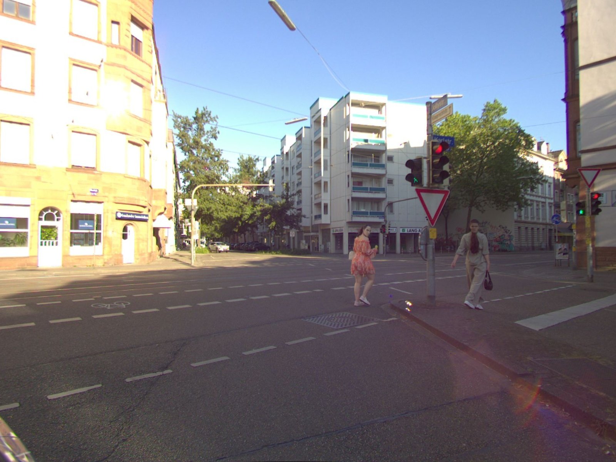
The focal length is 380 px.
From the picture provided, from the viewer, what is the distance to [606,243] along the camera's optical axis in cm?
1828

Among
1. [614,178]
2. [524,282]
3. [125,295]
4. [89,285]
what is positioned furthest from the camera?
[614,178]

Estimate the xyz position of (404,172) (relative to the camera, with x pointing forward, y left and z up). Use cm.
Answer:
(4769, -1179, 704)

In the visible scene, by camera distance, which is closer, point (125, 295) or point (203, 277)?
point (125, 295)

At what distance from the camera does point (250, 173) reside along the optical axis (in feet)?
243

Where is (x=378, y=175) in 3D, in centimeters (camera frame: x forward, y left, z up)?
(4554, -825, 636)

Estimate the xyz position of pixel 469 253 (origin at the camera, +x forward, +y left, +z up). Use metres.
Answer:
(7.60, -3.15, -0.42)

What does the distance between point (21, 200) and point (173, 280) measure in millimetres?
10430

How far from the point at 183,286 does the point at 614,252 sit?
746 inches

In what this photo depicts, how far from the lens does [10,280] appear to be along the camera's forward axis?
596 inches

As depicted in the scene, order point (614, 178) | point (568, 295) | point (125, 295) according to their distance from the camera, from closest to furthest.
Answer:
point (125, 295), point (568, 295), point (614, 178)

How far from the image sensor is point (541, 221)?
6214 cm

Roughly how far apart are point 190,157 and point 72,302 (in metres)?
47.3

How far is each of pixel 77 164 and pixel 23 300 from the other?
1315 centimetres

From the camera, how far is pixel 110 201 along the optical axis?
21.2 metres

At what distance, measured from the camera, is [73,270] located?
1924cm

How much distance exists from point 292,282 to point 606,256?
15147 mm

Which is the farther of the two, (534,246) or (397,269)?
(534,246)

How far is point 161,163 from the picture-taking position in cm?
2758

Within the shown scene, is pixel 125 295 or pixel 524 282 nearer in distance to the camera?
pixel 125 295

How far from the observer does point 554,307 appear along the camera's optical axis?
8.73 metres

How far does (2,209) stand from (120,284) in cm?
1029

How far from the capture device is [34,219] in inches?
742
